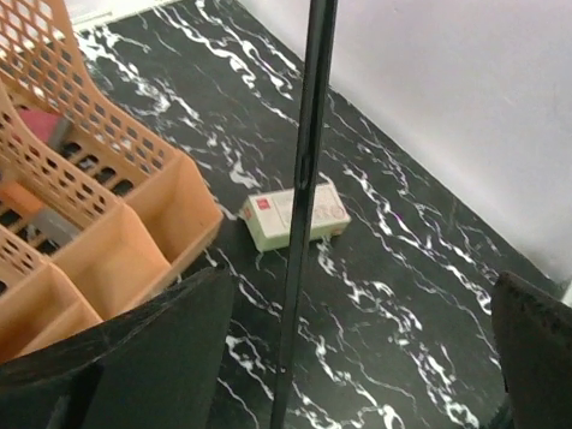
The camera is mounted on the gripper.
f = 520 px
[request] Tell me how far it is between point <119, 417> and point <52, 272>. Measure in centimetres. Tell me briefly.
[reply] The straight-line distance between point <119, 417> and point <52, 272> is 39.7cm.
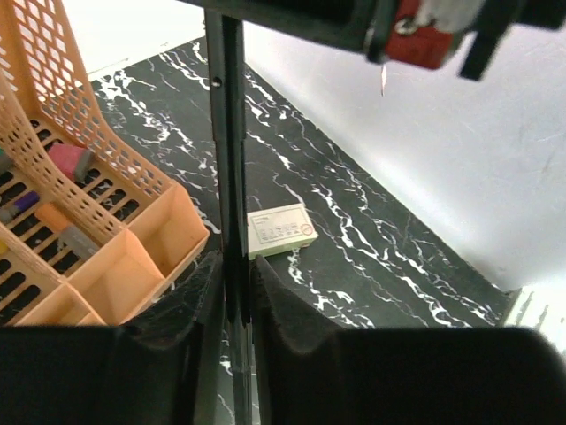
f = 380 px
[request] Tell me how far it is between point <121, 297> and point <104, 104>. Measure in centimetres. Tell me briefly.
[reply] The straight-line distance between point <121, 297> and point <104, 104> is 31.9cm.
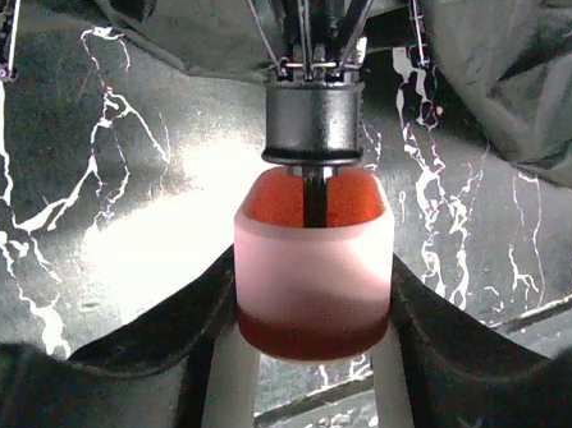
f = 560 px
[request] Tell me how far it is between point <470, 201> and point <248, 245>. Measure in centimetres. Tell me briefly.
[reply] The straight-line distance between point <470, 201> and point <248, 245> is 25.8cm.
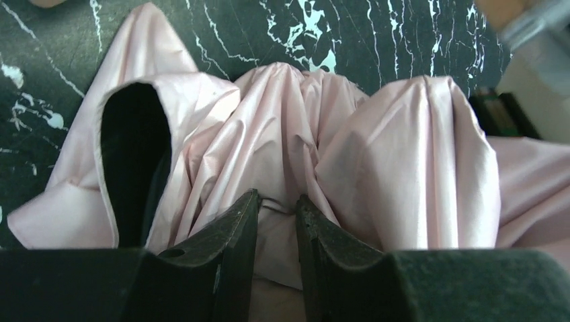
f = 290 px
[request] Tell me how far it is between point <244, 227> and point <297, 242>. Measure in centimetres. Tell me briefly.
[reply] The straight-line distance between point <244, 227> and point <297, 242> is 4.3cm.
